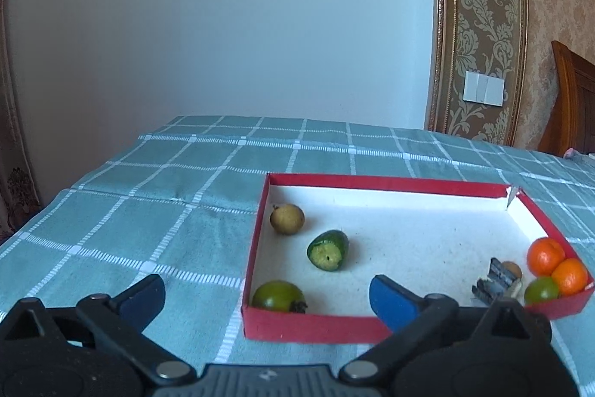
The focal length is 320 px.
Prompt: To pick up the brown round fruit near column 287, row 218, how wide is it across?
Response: 3.2 centimetres.

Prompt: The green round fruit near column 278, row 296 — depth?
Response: 19.1 centimetres.

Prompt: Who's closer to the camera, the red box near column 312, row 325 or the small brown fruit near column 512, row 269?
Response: The red box.

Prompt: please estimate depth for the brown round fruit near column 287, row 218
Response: 28.9 centimetres.

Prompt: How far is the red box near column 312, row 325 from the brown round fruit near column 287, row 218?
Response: 12.5 centimetres.

